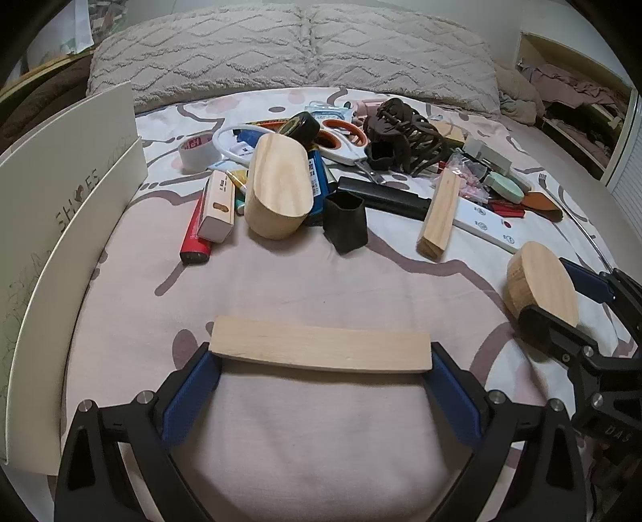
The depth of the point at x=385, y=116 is 195 mm.
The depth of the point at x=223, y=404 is 91 mm.
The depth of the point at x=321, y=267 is 141 mm.
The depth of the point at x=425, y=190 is 198 mm.
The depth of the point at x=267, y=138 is 157 mm.
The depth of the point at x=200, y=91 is 407 mm.
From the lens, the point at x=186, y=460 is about 72 mm away.
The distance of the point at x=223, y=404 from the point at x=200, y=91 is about 625 mm.
